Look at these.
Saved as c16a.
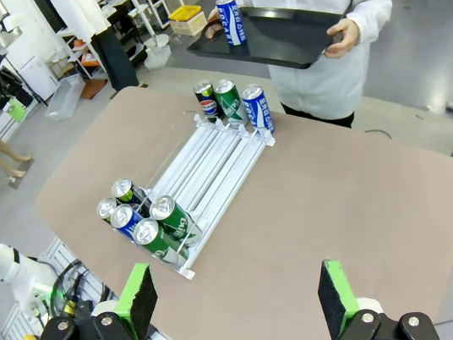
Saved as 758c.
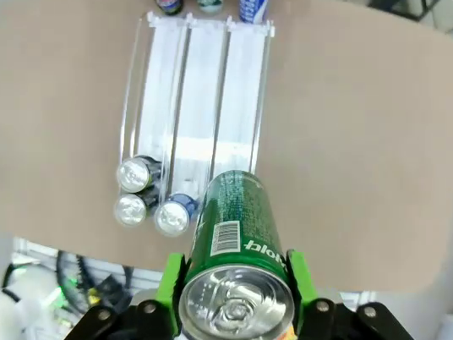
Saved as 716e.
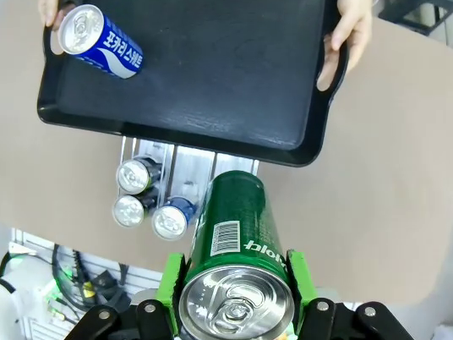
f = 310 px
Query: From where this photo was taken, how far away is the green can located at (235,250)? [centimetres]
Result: approximately 13.1 centimeters
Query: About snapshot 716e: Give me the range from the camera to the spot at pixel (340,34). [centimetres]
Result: approximately 31.8 centimeters
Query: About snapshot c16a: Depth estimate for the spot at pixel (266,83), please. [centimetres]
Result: approximately 229.7 centimeters
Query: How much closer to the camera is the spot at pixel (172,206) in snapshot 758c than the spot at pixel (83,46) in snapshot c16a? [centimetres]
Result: 253.5 centimeters
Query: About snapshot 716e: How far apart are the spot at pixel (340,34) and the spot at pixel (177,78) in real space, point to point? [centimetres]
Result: approximately 21.0 centimeters
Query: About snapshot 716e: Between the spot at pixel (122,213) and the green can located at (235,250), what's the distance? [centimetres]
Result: approximately 36.7 centimeters
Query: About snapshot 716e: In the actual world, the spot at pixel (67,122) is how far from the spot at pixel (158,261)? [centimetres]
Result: approximately 33.3 centimeters
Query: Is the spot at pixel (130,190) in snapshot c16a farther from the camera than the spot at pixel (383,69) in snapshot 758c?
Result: yep
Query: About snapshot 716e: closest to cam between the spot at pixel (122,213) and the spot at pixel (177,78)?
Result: the spot at pixel (177,78)
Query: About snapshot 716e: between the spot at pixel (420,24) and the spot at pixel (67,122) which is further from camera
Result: the spot at pixel (420,24)
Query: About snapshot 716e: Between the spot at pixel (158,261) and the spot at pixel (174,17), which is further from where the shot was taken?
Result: the spot at pixel (158,261)
